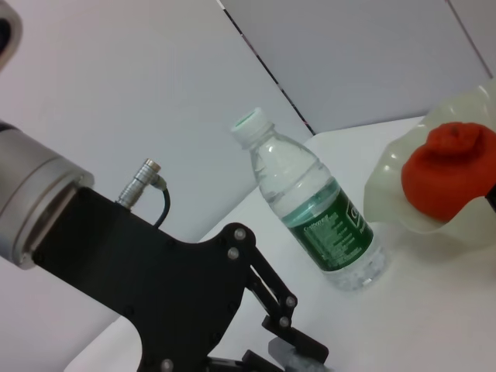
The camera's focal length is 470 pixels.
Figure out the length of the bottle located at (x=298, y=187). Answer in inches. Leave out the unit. 7.0
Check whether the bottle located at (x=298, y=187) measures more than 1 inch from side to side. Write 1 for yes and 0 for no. 1
